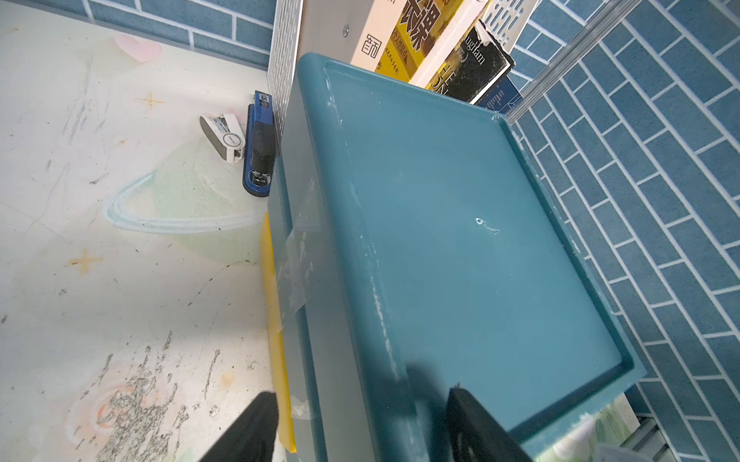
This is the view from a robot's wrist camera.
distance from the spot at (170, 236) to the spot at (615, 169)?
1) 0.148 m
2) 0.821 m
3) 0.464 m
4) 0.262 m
2)
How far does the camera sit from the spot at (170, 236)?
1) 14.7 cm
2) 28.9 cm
2)
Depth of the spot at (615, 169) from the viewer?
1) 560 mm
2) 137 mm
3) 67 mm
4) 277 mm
1)
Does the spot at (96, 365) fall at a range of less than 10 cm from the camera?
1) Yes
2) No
2)
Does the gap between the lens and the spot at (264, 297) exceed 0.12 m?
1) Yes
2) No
1)
